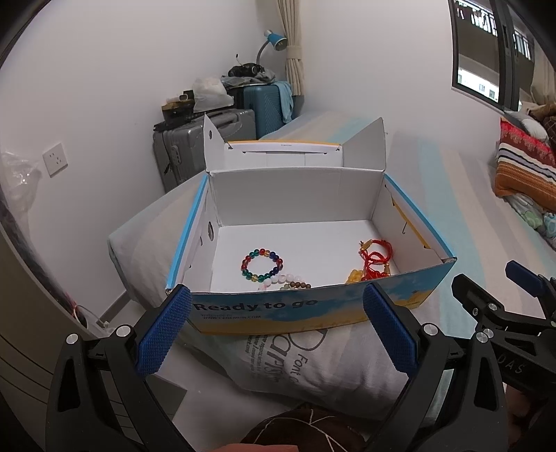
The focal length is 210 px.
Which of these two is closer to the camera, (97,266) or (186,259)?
(186,259)

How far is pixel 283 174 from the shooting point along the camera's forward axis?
1.174 ft

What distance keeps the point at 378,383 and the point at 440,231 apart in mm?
387

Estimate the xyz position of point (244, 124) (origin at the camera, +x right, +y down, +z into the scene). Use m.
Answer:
(-0.144, -0.476, 0.896)

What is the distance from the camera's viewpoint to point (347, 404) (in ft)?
0.783

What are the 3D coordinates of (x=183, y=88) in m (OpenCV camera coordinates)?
(-0.435, -0.657, 0.781)

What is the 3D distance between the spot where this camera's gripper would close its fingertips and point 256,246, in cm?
24.9

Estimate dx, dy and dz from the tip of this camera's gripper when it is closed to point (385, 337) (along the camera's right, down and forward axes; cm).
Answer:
(5.0, 1.5, -5.1)

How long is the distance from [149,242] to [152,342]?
383mm

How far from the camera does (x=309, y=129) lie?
978mm

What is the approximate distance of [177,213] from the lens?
0.437 metres

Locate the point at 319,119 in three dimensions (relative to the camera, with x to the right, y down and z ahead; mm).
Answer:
(251, -627, 1101)

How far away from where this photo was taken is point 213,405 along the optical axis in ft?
1.751

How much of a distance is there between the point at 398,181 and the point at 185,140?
744mm

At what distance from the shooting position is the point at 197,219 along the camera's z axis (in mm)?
270

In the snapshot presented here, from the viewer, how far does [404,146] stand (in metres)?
0.895

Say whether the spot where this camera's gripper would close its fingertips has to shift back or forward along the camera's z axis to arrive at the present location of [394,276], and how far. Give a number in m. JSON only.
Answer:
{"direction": "forward", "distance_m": 0.059}

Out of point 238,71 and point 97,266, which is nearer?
point 97,266

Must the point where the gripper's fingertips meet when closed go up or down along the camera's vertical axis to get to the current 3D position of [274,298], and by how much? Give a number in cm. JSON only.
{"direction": "down", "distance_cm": 2.9}

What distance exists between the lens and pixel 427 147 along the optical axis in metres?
0.909

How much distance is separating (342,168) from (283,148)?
10.08 inches

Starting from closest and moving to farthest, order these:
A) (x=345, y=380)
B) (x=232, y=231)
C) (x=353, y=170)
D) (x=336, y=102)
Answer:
1. (x=345, y=380)
2. (x=353, y=170)
3. (x=232, y=231)
4. (x=336, y=102)

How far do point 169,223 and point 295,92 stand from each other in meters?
1.124

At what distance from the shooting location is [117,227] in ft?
2.401

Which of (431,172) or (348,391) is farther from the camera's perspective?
(431,172)

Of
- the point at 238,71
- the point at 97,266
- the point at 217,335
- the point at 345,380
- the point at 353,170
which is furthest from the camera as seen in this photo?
the point at 238,71

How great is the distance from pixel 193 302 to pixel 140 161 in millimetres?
830
